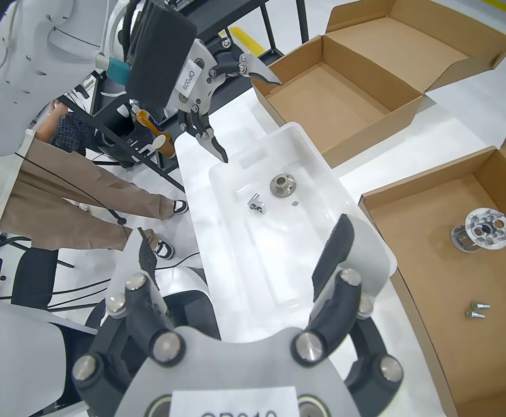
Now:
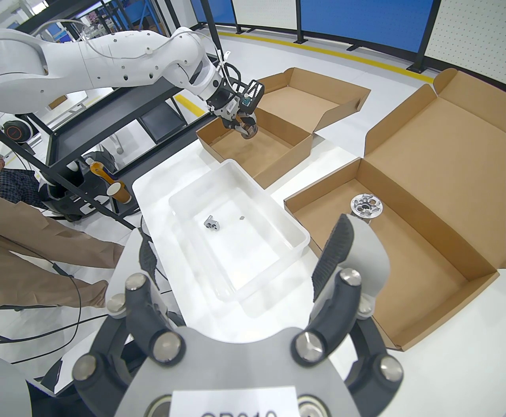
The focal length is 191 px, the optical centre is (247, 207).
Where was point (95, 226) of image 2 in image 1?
[145, 174]
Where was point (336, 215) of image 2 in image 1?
[432, 227]
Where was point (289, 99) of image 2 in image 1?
[386, 37]
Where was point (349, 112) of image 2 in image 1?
[480, 69]
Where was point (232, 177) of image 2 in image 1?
[292, 147]
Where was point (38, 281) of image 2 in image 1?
[92, 225]
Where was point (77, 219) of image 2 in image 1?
[129, 166]
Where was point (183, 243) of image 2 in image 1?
[222, 220]
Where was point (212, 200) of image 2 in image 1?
[261, 173]
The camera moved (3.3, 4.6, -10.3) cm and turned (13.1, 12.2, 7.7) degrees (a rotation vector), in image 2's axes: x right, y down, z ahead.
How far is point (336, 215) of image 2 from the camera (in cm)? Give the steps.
Match in image 1: (432, 227)
Lens distortion: too large to triangulate
Estimated depth: about 43.5 cm
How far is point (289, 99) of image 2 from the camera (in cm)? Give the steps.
Match in image 1: (386, 37)
Lens distortion: too large to triangulate
Estimated depth: about 64.9 cm
